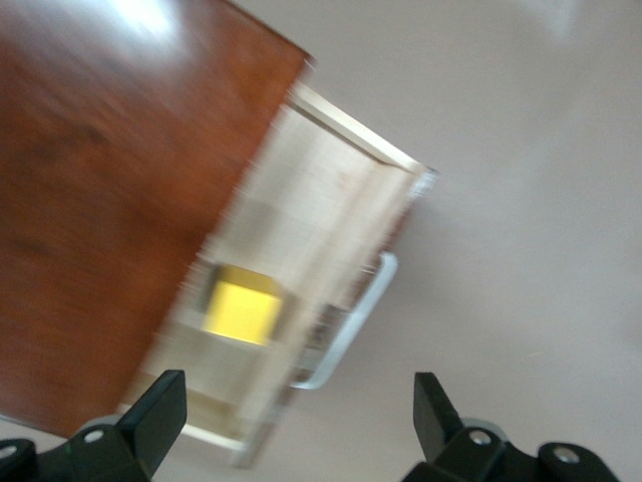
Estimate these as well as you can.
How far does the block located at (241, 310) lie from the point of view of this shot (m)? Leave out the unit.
0.356
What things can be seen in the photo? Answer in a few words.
Wooden cabinet, open drawer with handle, yellow block, black gripper fingers
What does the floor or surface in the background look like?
It is a plain, smooth, light grey surface.
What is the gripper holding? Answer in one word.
Nothing
